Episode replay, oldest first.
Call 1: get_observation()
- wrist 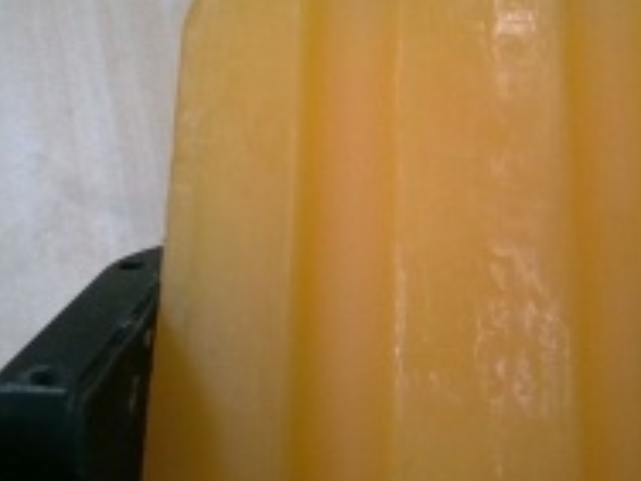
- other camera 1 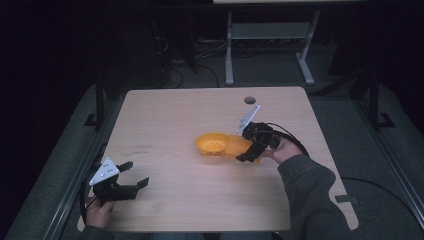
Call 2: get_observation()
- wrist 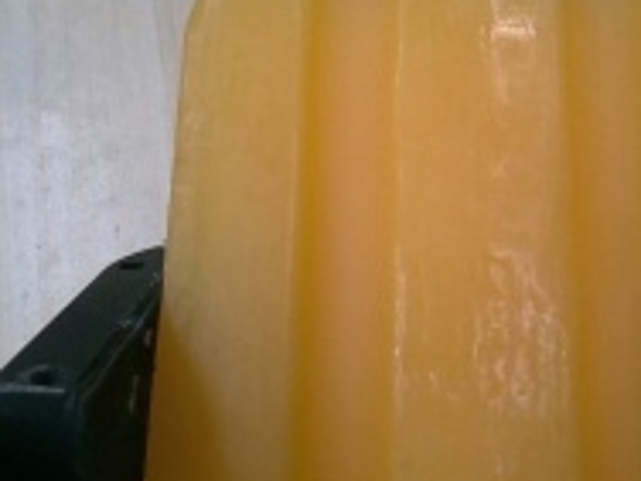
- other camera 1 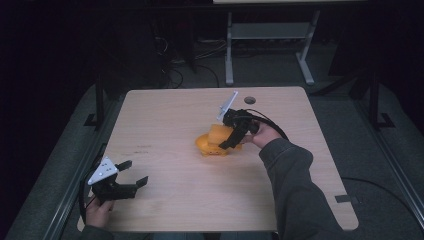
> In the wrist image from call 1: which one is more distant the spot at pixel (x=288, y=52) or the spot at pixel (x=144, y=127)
It's the spot at pixel (x=144, y=127).
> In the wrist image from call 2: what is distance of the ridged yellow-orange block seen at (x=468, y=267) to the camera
That's 7.5 centimeters.
